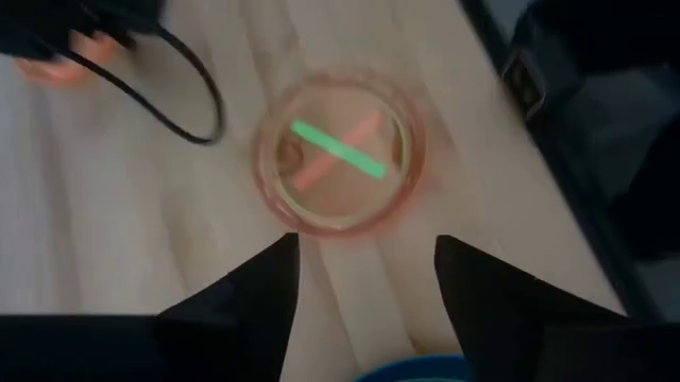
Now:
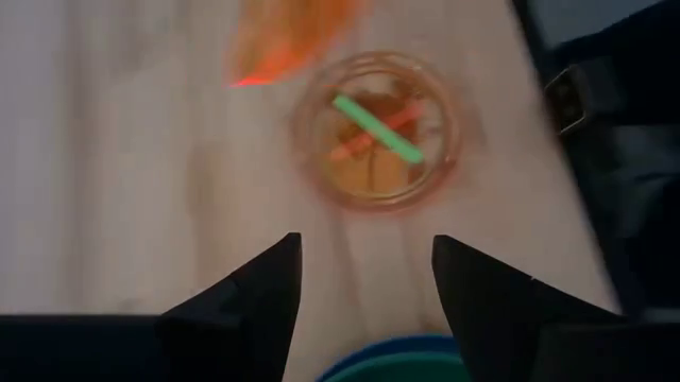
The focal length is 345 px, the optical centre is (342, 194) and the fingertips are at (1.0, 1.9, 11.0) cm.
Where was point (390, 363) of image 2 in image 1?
out of view
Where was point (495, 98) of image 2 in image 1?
[453, 94]
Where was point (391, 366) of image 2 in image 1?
out of view
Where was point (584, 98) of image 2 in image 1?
[536, 78]
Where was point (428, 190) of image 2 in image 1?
[398, 202]
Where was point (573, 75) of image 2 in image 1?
[522, 58]
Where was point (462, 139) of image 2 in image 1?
[425, 143]
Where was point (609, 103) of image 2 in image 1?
[565, 80]
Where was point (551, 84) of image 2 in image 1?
[507, 70]
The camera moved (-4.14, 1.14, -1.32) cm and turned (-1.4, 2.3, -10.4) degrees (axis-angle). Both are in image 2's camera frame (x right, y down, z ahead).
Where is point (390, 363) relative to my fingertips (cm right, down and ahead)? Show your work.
Match in image 1: out of view, so can't triangulate
Depth ≈ 26.8 cm
Right of the camera = (x - centre x) * depth / focal length = (390 - 342) * 26.8 / 345 = 3.7 cm
Down from the camera = (y - centre y) * depth / focal length = (363 - 194) * 26.8 / 345 = 13.1 cm
From the fingertips = (right, down, depth) - fingertips = (3.7, 13.1, 26.8) - (1.0, 1.9, 11.0) = (2.7, 11.2, 15.8) cm
Between the fingers? no
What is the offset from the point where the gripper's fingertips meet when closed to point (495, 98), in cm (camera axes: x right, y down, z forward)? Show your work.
Match in image 1: (453, 94)
Lens distortion: small
With the camera's turn undone = (453, 94) rotated by (1.4, -2.3, 10.4) degrees = (455, 107)
Shift in x = 455 - 495 = -40 px
Pixels from centre = 455 - 342 = 113 px
Depth = (focal length * move right - pixels from centre * move ahead) / shift = (345 * (-4.14) - 113 * (-1.32)) / (-40) = (-1428.3 - (-149.16)) / (-40) = -1279.14 / (-40) = 32.0 cm
Right of the camera ≈ 14.3 cm
Down from the camera ≈ -9.1 cm
From the fingertips = (right, down, depth) - fingertips = (14.3, -9.1, 32.0) - (1.0, 1.9, 11.0) = (13.3, -11.0, 21.0) cm
Between the fingers? no
